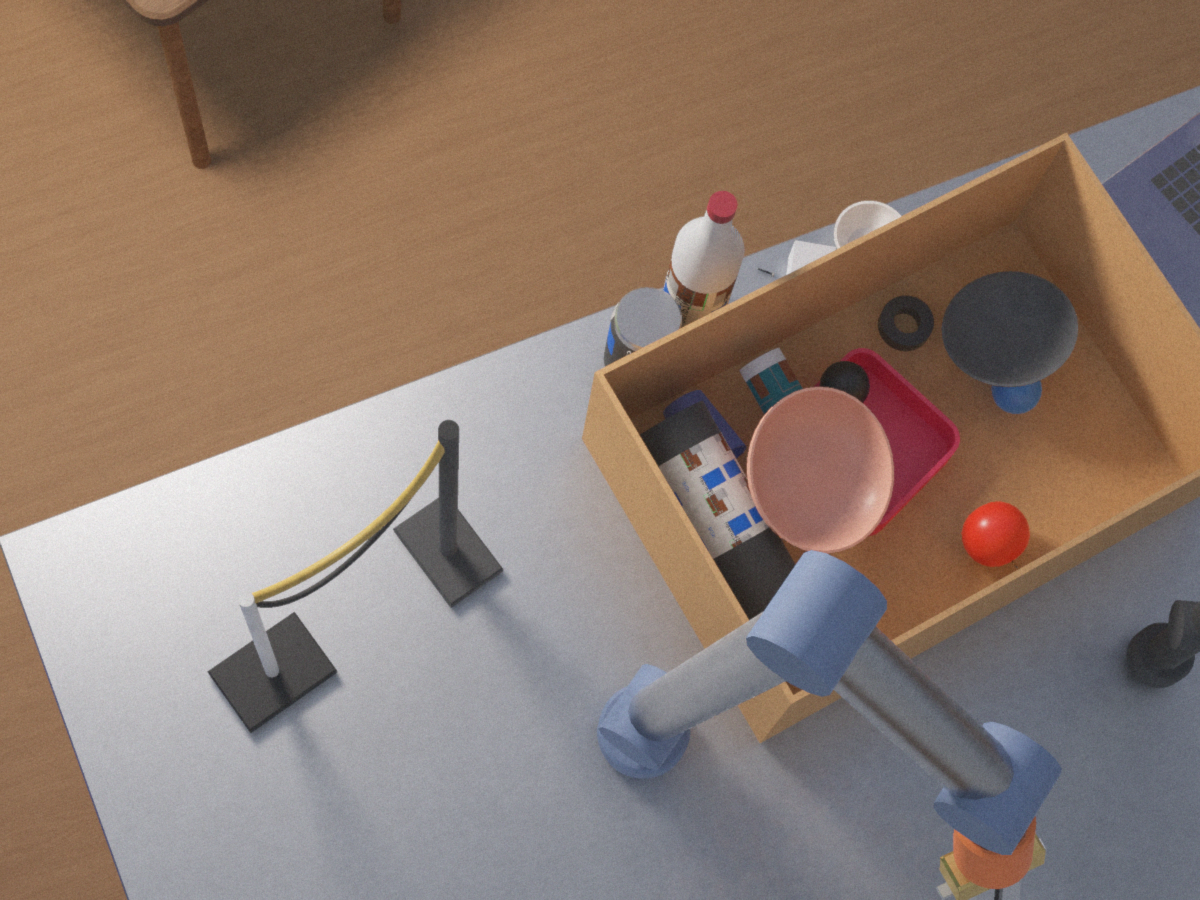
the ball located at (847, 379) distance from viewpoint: 235 centimeters
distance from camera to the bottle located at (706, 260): 225 centimeters
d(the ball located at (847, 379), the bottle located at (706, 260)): 23 centimeters
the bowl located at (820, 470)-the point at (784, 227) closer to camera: The bowl located at (820, 470)
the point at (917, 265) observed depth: 247 centimeters
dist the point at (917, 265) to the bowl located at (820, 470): 31 centimeters
